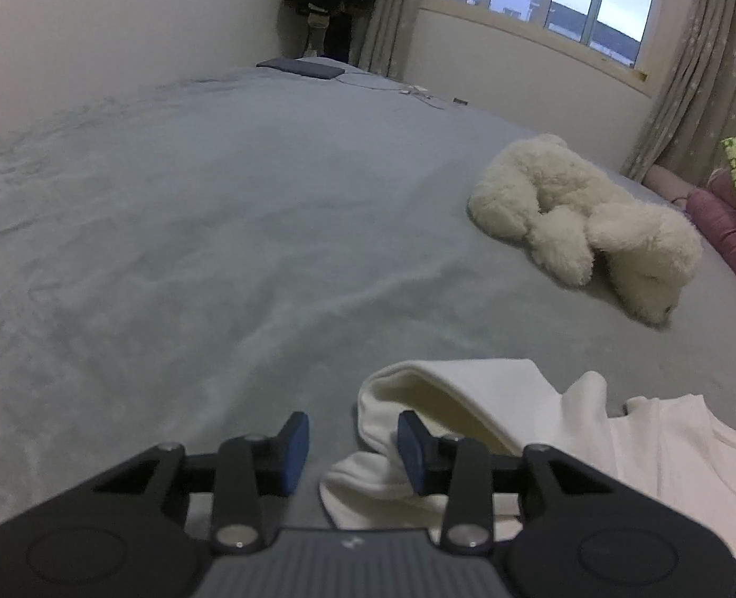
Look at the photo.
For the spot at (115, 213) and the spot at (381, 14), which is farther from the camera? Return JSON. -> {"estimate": "spot at (381, 14)"}
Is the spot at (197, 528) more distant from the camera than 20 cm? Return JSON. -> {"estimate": false}
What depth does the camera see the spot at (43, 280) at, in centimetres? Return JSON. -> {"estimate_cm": 19.9}
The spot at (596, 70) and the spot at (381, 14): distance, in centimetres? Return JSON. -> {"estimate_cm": 121.7}
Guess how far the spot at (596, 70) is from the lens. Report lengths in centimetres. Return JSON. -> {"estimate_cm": 163.7}
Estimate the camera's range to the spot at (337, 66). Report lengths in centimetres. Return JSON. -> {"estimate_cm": 118.2}
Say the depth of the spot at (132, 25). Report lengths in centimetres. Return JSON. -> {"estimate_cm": 96.4}
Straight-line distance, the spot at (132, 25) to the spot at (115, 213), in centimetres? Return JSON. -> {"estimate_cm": 131.3}
